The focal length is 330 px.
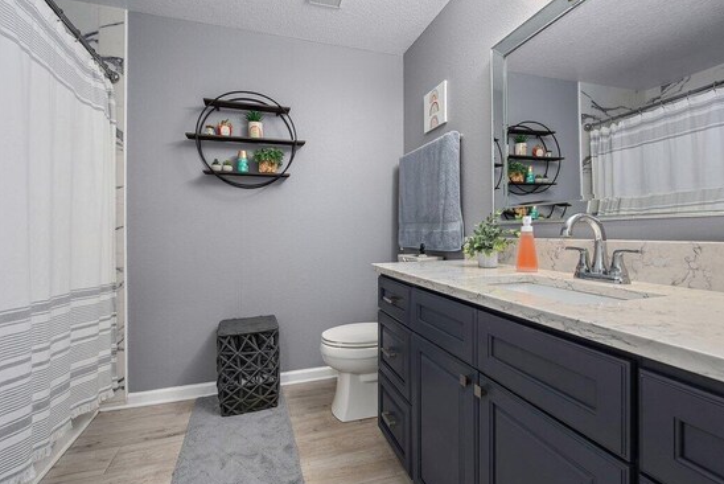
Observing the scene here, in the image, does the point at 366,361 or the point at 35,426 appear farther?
the point at 366,361

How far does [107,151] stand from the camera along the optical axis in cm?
178

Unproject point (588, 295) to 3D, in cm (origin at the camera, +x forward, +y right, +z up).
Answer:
(103, 68, -16)

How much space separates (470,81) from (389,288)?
120 cm

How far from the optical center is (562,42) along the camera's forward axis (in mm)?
1328

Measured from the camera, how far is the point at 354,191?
239cm

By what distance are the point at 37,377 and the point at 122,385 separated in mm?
870

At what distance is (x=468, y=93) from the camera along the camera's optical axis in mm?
1824

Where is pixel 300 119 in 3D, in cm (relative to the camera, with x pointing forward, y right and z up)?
(226, -42, 81)

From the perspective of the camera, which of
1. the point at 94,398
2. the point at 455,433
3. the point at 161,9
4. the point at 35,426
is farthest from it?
the point at 161,9

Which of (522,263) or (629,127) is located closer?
(629,127)

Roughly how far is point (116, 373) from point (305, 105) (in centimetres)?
203

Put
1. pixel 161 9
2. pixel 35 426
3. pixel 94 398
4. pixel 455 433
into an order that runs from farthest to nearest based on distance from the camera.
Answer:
pixel 161 9 → pixel 94 398 → pixel 35 426 → pixel 455 433

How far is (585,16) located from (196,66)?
203 cm

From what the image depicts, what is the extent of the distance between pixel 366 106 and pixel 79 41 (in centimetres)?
161

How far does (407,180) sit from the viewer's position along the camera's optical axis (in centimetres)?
223

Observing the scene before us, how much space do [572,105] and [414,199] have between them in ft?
3.34

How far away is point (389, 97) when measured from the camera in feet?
8.17

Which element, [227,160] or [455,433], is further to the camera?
[227,160]

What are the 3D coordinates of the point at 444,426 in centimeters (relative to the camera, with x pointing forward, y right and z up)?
(101, 25, -57)

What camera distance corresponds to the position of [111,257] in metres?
1.79

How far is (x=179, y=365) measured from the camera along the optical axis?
2008 mm

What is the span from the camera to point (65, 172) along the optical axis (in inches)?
54.7
